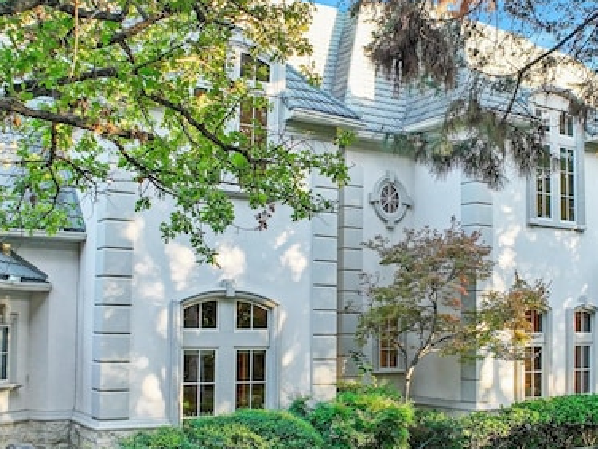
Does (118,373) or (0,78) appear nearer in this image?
(0,78)

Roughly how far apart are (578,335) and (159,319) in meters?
10.3

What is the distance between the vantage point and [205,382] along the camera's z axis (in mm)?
14175

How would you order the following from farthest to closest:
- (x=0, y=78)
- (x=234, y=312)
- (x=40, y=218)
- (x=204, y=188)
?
(x=234, y=312)
(x=40, y=218)
(x=204, y=188)
(x=0, y=78)

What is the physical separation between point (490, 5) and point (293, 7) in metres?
2.52

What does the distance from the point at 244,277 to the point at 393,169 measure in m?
5.01

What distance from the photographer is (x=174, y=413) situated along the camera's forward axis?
13729 millimetres

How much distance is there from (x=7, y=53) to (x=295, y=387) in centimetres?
911

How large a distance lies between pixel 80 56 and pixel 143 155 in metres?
1.74

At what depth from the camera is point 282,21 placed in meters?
9.35

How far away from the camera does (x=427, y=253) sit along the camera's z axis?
50.3 feet

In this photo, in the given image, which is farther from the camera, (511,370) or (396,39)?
(511,370)

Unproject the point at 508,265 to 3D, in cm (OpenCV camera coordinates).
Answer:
(464, 90, 1673)

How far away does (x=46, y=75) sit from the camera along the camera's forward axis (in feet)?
25.0

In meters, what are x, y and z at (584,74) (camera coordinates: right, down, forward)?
(4.00, -2.11, 10.57)

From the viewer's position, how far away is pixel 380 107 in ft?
59.0

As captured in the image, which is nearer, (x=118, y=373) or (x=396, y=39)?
(x=396, y=39)

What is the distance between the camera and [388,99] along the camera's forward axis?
60.1 ft

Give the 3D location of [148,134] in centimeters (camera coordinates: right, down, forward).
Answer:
(-158, -95, 845)

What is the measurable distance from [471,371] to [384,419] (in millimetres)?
3782

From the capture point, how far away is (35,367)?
1478cm

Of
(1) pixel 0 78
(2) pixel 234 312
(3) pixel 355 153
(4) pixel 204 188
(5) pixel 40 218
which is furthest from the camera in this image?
(3) pixel 355 153

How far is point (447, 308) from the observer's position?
16278mm
